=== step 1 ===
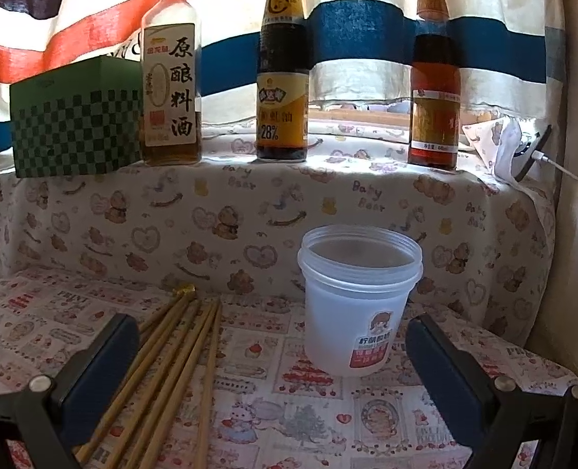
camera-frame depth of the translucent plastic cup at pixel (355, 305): 0.21 m
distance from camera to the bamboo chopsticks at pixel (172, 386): 0.21 m
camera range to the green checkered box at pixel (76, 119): 0.27 m
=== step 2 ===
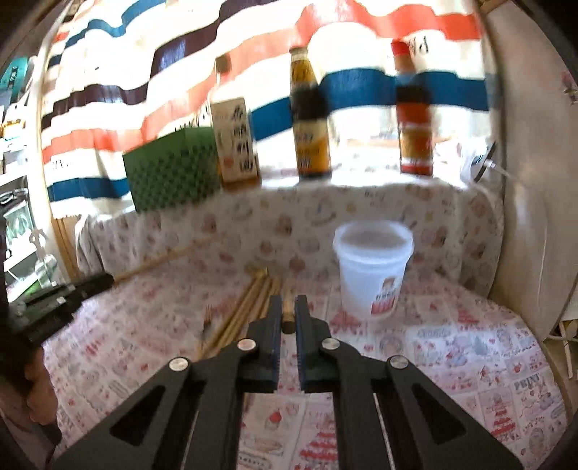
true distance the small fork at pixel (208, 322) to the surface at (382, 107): 0.40 m
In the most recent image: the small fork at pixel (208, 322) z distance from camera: 0.28 m
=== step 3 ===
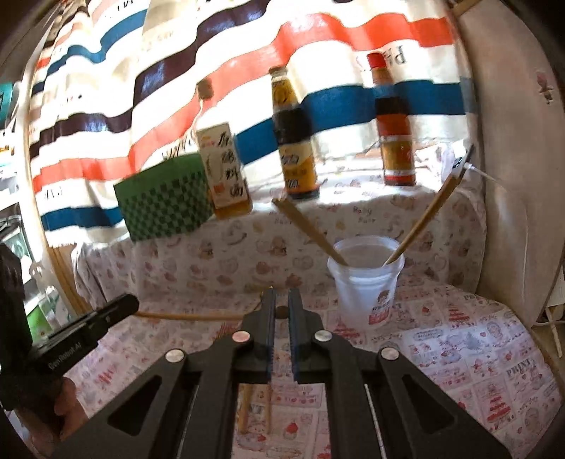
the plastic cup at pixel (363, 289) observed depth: 0.23 m
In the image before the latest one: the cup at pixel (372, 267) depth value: 0.21 m
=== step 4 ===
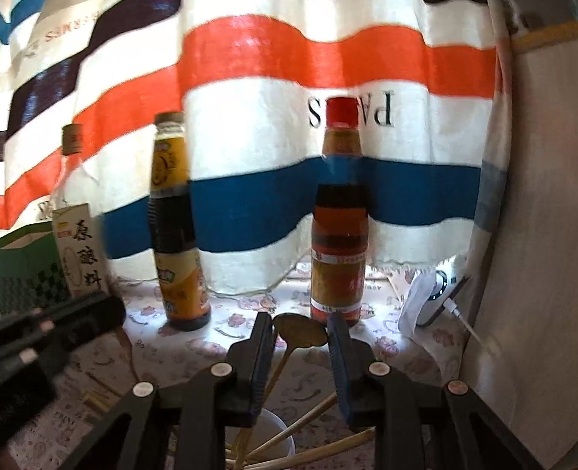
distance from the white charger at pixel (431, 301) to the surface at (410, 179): 0.15 m
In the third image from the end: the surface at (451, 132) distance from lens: 0.25 m
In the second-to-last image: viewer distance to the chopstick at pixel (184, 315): 0.35 m
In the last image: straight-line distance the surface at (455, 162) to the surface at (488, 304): 0.16 m
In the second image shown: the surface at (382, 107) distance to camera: 0.25 m
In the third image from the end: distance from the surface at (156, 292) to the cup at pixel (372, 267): 0.37 m
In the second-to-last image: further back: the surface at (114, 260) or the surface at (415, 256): The surface at (114, 260)
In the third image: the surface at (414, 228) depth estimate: 0.19 m
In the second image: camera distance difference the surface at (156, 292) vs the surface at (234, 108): 0.07 m
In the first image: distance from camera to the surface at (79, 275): 0.36 m
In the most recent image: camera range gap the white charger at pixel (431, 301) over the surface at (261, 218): 0.06 m
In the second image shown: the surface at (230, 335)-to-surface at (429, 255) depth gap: 0.07 m
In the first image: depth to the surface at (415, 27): 0.29 m
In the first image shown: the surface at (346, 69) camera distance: 0.27 m
